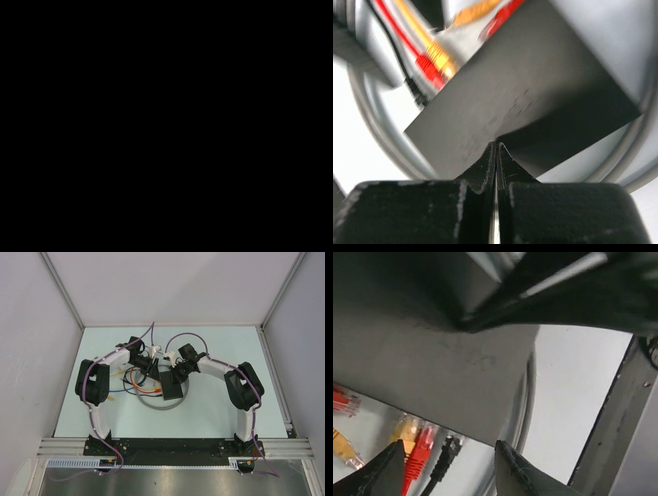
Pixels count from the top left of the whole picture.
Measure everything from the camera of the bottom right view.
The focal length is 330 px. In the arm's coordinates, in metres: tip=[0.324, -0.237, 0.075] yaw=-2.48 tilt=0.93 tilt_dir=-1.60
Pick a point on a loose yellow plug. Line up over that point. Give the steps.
Loose yellow plug: pixel (333, 439)
Spot straight below the gripper: (379, 423)
Error right in the picture ≈ -0.033 m
Error up in the picture ≈ -0.001 m
Picture right, in the arm's axes = (cos(yaw), sin(yaw)) = (cos(-2.48), sin(-2.48)) = (-0.789, -0.614)
Picture up, in the arm's axes = (-sin(yaw), cos(yaw)) = (0.614, -0.789)
Move = error right · picture right + error up · picture up = -0.033 · (-0.789, -0.614) + (-0.001) · (0.614, -0.789) = (0.025, 0.021) m
Goal = tip + move = (0.324, -0.237) + (0.025, 0.021) = (0.349, -0.216) m
Distance to move = √(0.025² + 0.021²) = 0.033 m
Lined up to begin with (within 0.02 m)? 0.033 ≥ 0.02, so no
